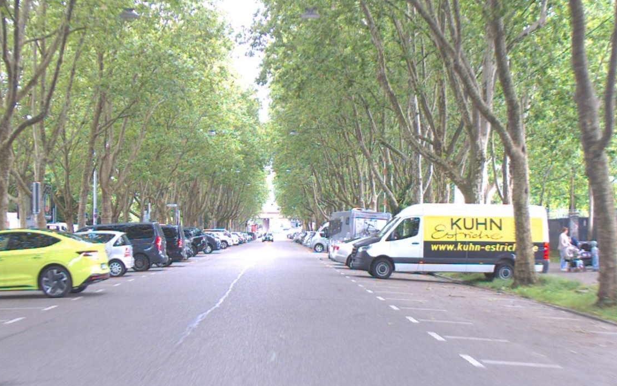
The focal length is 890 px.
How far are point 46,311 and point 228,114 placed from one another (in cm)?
5980

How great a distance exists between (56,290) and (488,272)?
17338 millimetres

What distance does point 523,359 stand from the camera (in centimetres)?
1110

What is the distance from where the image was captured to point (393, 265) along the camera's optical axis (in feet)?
102

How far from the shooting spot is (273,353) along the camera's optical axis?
11007 millimetres

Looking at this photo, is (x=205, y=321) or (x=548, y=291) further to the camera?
(x=548, y=291)

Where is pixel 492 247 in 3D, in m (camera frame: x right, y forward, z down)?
(6.44, 31.14, 1.82)

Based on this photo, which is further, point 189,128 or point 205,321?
point 189,128

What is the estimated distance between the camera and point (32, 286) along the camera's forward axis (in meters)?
21.0

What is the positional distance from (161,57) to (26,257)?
27333mm

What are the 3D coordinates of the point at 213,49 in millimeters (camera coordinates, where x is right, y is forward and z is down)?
(-5709, 53996, -8229)

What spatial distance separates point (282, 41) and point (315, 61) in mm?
9417

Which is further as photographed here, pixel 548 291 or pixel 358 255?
pixel 358 255

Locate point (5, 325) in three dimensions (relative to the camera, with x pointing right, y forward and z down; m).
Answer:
(-5.09, 14.89, 2.12)

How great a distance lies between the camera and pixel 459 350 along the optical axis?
1154cm

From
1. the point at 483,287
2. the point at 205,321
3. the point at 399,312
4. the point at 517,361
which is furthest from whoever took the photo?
the point at 483,287

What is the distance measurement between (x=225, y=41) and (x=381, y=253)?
26.7 m

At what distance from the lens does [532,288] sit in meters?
25.3

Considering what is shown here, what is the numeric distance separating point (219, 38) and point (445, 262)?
27.7m

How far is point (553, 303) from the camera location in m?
21.9

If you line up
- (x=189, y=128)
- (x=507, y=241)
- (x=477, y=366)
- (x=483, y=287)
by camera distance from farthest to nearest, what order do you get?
1. (x=189, y=128)
2. (x=507, y=241)
3. (x=483, y=287)
4. (x=477, y=366)

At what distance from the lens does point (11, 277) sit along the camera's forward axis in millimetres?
20950

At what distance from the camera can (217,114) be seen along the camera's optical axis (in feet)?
250
